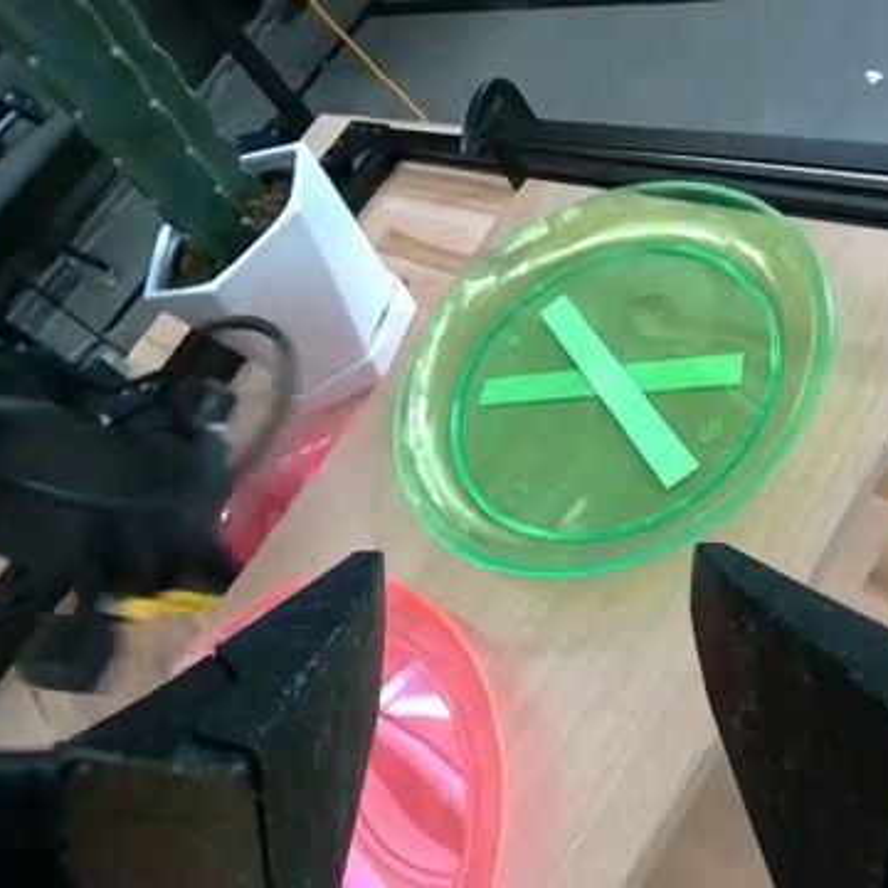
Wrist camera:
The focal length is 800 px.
### Is the pink plate at pixel (425,842) nearer to the camera than the translucent neon-green plastic plate at pixel (615,381), or the other way round?
Options: the translucent neon-green plastic plate | the pink plate
the pink plate

### From the camera, how far is the white pot at pixel (309,279)?
Options: 26.6 cm | 51.2 cm
51.2 cm

### In the real world, how wide is the translucent neon-green plastic plate at pixel (615,381)?
Options: 15.7 cm | 26.7 cm | 9.2 cm
15.7 cm

